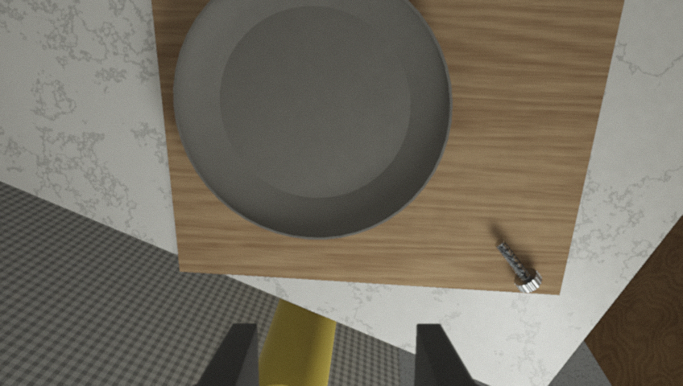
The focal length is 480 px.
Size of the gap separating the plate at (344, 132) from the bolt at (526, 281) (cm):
9.2
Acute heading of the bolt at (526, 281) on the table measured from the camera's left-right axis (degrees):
51
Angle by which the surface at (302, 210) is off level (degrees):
26
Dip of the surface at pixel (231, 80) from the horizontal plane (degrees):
0
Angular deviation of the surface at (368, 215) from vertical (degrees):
51
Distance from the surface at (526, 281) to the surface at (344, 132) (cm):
21.7
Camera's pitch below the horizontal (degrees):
69
